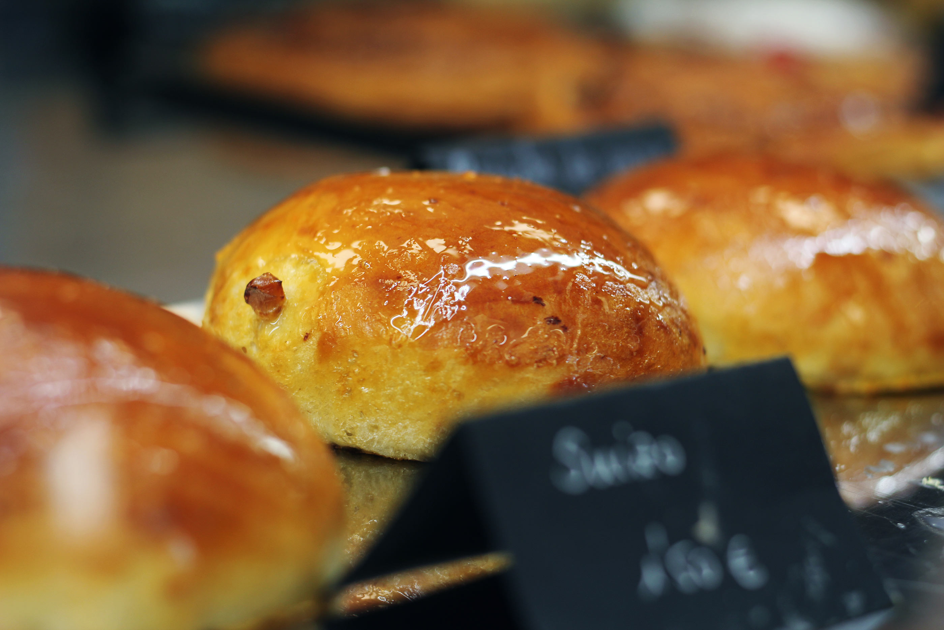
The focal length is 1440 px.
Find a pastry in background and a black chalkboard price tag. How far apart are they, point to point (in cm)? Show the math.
Pastry in background: pixel (442, 304), depth ≈ 29.0 cm
Black chalkboard price tag: pixel (554, 155), depth ≈ 48.3 cm
Difference in the image plane ≈ 6.1 cm
Depth difference = 48.3 − 29.0 = 19.3 cm
Total distance = √(difference in the image plane² + depth difference²) = √(6.1² + 19.3²) = 20.2 cm
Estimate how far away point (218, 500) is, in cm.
22.8
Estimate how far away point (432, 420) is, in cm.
29.5
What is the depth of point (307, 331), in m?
0.29
